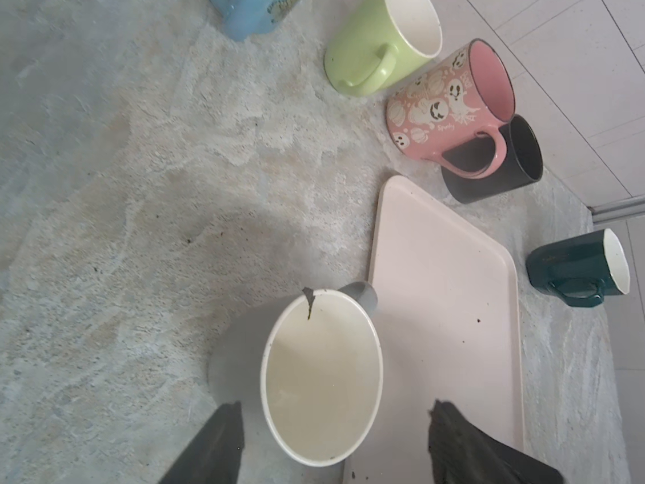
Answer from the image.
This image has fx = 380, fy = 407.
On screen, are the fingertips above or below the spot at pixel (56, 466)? above
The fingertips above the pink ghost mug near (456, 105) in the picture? no
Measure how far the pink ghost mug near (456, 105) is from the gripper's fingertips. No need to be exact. 14 inches
